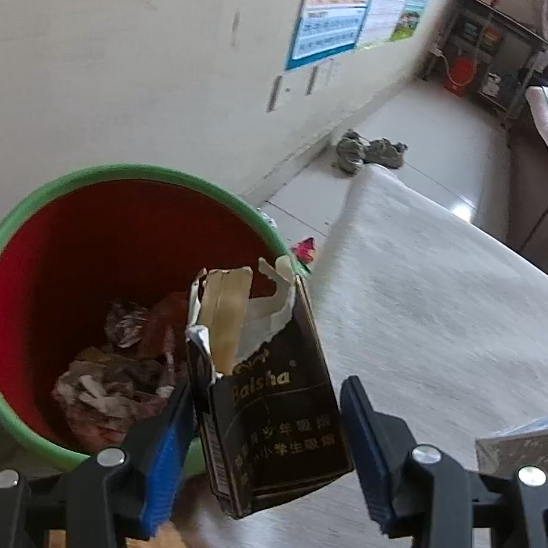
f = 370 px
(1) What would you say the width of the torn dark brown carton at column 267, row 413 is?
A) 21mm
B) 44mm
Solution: B)
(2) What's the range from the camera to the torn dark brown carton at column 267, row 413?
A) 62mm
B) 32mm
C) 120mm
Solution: C)
